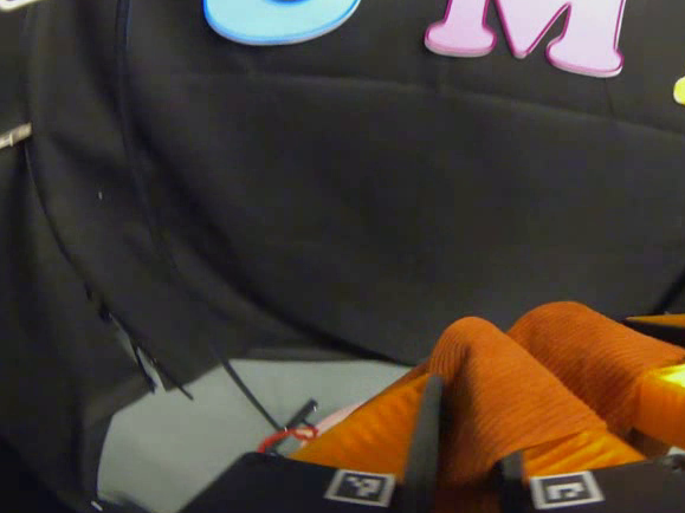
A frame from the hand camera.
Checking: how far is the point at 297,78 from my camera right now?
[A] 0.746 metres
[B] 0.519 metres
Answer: [B] 0.519 metres
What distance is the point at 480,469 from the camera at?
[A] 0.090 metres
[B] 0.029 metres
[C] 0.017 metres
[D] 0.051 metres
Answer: [A] 0.090 metres
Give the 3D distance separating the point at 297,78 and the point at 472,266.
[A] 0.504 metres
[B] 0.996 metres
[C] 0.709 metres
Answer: [A] 0.504 metres
